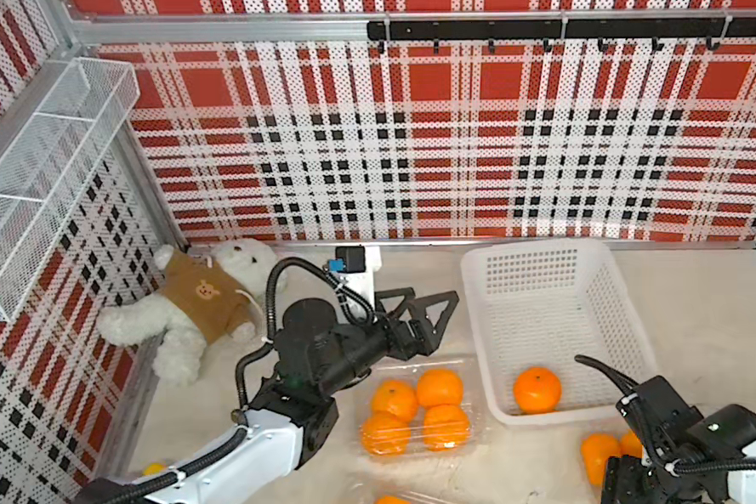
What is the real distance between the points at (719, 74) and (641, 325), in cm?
42.3
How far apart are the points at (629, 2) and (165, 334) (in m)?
0.883
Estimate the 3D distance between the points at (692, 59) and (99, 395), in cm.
109.4
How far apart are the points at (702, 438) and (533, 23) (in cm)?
63.6
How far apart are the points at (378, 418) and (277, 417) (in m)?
0.307
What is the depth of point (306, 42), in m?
0.954
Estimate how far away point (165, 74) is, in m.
0.986
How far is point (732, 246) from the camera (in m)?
1.264
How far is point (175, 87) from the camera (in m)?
1.006
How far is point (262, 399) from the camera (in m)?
0.660
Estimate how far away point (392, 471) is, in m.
0.935
